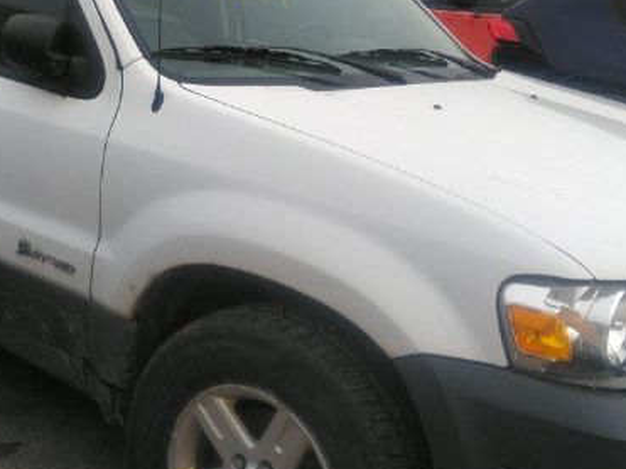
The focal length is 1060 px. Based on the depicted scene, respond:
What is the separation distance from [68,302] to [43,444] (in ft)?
2.70

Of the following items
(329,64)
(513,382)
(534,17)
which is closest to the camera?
(513,382)

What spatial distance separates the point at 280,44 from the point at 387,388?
3.92 ft

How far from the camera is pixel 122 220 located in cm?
260

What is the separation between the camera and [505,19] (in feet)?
20.0

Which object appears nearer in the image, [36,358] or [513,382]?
[513,382]

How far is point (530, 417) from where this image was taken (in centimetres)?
202

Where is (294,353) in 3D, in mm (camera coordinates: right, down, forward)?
(-41, 250, 2239)

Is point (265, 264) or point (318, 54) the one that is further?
point (318, 54)

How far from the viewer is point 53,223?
9.12 feet

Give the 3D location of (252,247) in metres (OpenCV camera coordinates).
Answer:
(-0.14, 0.03, 2.33)

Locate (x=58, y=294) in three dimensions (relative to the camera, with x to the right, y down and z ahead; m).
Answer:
(-0.69, 0.16, 2.81)

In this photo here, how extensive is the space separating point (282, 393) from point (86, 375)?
79cm

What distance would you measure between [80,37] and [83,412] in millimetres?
1506

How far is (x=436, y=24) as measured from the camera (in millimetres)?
3796

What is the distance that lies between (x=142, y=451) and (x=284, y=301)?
0.57 meters

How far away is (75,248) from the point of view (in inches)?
108

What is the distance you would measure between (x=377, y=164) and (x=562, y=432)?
65 cm

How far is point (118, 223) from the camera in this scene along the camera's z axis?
2613 mm

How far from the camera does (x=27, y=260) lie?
9.37ft

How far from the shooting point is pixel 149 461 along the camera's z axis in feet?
8.45

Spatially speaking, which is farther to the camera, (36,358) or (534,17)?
(534,17)

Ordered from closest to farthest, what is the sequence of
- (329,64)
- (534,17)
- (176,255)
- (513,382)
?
(513,382) → (176,255) → (329,64) → (534,17)
